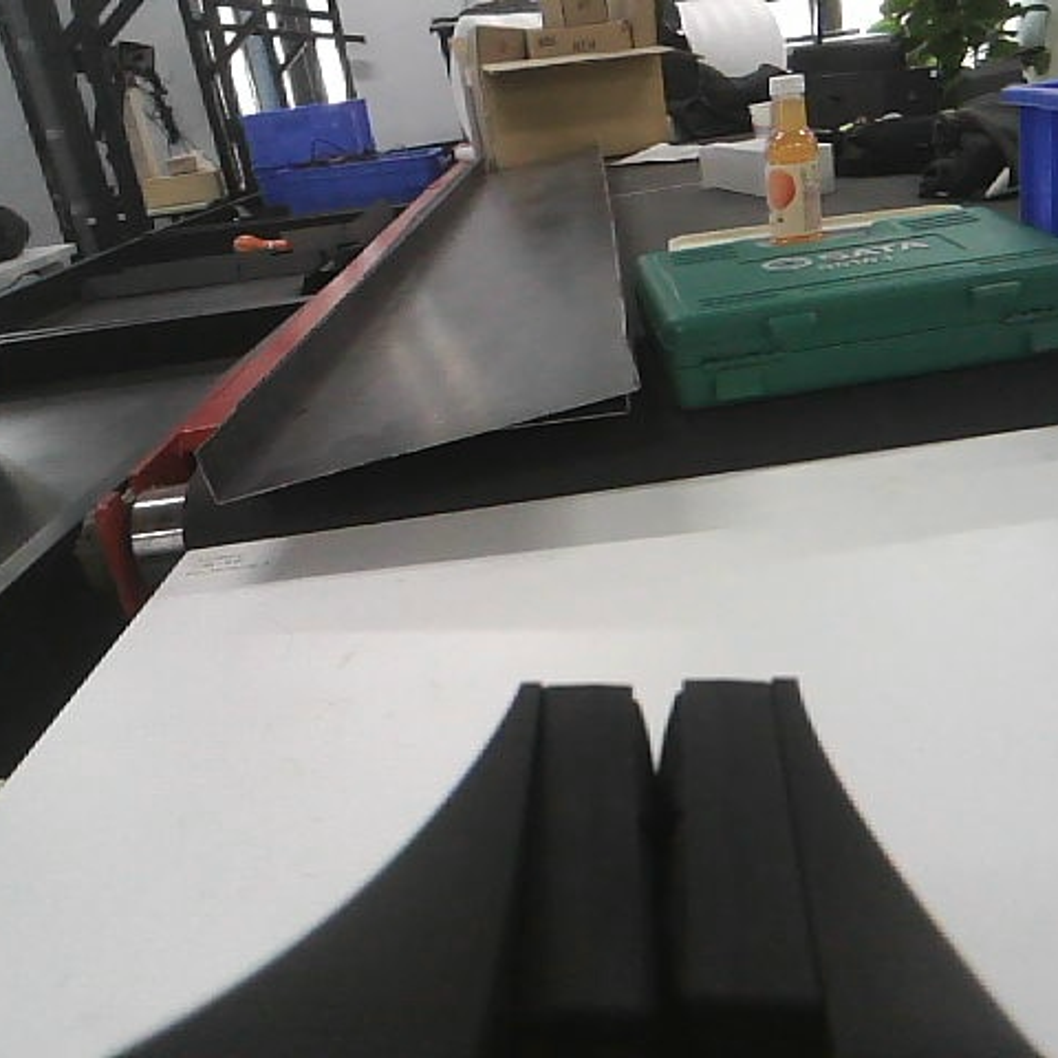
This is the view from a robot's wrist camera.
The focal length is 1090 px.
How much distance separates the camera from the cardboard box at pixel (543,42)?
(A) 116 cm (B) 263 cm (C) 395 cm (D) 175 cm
B
